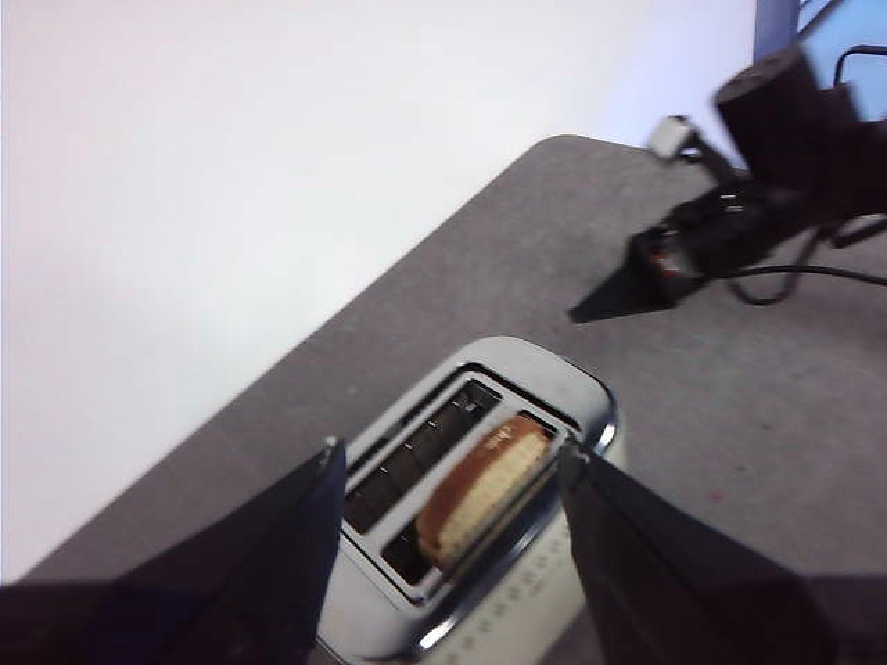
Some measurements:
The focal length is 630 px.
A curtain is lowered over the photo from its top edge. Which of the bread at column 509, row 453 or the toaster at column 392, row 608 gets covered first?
the bread
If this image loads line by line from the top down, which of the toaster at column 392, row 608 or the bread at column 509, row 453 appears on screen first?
the bread
